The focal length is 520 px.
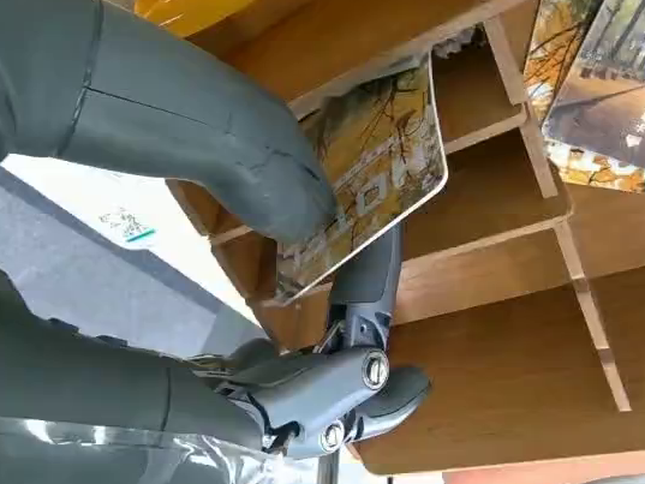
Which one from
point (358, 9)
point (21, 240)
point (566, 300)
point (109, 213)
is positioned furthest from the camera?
point (21, 240)

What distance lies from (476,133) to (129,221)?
0.629 feet

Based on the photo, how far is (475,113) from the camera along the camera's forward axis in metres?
0.126

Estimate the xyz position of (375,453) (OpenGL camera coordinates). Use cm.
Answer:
(2.0, -8.2, -19.8)

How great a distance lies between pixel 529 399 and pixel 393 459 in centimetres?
5.5

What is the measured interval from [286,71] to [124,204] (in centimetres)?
13.7

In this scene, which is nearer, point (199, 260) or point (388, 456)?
point (388, 456)

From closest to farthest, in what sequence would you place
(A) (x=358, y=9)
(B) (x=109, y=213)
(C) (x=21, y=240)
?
(A) (x=358, y=9)
(B) (x=109, y=213)
(C) (x=21, y=240)

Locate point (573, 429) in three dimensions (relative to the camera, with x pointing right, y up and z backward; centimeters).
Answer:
(8.1, -6.1, -16.6)

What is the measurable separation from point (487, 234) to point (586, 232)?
0.220 feet

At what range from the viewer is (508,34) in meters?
0.155

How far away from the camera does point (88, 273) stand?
1787 mm

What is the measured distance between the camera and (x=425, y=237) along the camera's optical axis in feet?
0.475

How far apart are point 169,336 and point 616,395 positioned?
7.126ft

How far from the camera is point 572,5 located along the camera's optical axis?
0.147 meters

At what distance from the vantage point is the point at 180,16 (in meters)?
0.147

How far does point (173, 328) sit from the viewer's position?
2101 millimetres

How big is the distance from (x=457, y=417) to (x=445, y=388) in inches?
0.49

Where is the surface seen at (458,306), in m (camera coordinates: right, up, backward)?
(0.055, -0.027, -0.211)

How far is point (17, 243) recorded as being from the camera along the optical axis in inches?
65.27

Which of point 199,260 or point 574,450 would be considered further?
point 199,260

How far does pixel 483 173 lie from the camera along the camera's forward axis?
0.147 m

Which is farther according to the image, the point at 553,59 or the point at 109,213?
the point at 109,213
